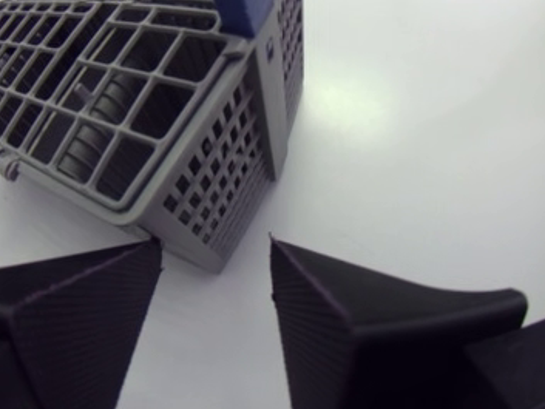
| point [39, 8] or point [321, 241] farther away | point [321, 241] |
| lens-to-point [457, 65] distance | 9.0 inches |
| Distance (point [406, 256], point [6, 239]) | 10.8 inches |
| measured distance point [457, 65] to point [321, 241] | 6.8 inches |
| camera depth of point [255, 229] | 7.9 inches |
